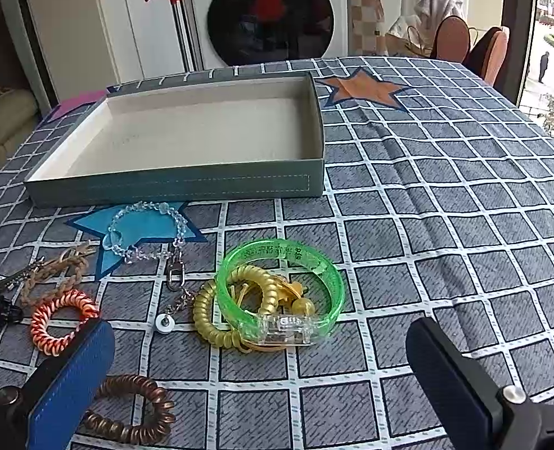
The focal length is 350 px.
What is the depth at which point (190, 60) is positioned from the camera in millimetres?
1093

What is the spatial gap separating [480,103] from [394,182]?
0.26m

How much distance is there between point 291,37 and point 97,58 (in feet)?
2.42

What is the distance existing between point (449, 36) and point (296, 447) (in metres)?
0.97

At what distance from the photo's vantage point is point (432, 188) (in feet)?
0.91

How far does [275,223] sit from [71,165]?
0.27 meters

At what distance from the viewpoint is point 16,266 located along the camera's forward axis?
238mm

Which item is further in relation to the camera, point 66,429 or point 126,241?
point 126,241

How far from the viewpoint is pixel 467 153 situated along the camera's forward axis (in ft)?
1.04

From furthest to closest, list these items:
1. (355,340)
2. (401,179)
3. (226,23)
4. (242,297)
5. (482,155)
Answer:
1. (226,23)
2. (482,155)
3. (401,179)
4. (242,297)
5. (355,340)

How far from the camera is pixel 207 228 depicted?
256mm

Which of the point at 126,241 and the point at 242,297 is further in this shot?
the point at 126,241

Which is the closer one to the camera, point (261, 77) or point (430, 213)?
point (430, 213)

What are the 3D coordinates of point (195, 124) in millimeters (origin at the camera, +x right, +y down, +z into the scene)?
(-95, -119, 386)

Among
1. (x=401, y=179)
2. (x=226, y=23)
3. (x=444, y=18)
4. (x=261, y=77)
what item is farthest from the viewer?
(x=226, y=23)

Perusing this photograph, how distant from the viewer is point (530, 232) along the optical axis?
9.09 inches

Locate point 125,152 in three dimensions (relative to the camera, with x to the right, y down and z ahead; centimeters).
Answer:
(-16.7, -8.0, 35.1)

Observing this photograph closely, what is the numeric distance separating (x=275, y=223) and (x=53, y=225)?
20.6 centimetres

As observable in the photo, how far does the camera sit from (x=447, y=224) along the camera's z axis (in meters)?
0.24

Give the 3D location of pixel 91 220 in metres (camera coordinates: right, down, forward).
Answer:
(-0.163, -0.004, 0.274)

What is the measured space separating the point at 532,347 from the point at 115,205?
34.5cm

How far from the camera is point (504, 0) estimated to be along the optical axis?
770 mm

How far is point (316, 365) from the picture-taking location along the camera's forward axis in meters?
0.17
